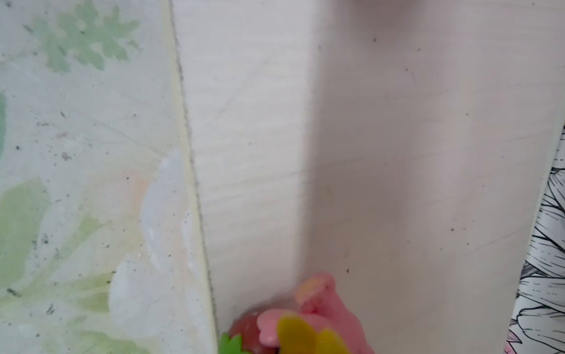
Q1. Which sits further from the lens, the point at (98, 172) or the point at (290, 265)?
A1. the point at (98, 172)

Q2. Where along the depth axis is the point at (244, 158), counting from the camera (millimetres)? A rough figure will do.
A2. 100 mm

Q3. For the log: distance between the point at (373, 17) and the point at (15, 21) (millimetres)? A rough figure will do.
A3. 122 mm

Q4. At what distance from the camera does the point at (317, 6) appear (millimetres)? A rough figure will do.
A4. 99 mm

